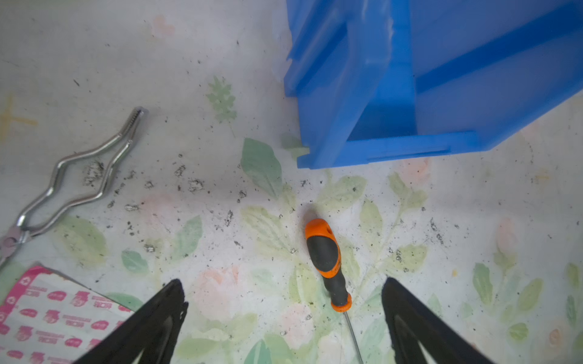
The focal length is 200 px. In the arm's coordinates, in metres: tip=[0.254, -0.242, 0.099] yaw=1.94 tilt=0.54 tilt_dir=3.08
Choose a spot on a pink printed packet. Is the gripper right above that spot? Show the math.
Pink printed packet: pixel (47, 315)
Spot straight below the gripper: (259, 239)
Error right in the image ≈ -0.151 m
Error up in the image ≈ -0.040 m
Image right, in the arm's axes = (cos(yaw), sin(yaw)) = (cos(1.94), sin(1.94)) = (-0.361, 0.933)
Image up, in the arm's axes = (-sin(yaw), cos(yaw)) = (-0.933, -0.361)
Move = error right * image right + error up * image up = -0.151 * (-0.361, 0.933) + (-0.040) * (-0.933, -0.361) = (0.092, -0.126) m
New position = tip + move = (0.254, -0.242) + (0.092, -0.126) = (0.346, -0.368) m
Length of the move = sqrt(0.092^2 + (-0.126)^2) = 0.156 m
Lined up (within 0.02 m)? 0.156 >= 0.02, so no
